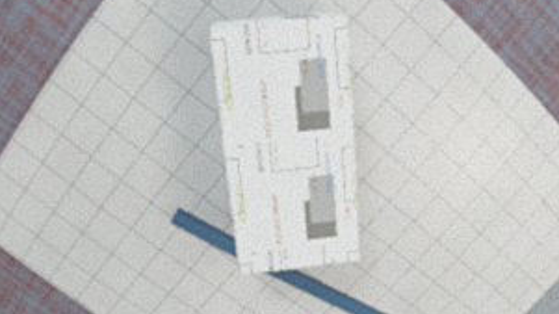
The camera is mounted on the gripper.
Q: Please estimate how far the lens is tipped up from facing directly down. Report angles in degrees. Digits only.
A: 18
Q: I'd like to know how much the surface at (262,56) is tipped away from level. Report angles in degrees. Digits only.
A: 0
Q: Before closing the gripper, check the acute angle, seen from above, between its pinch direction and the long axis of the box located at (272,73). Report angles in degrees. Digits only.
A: 85
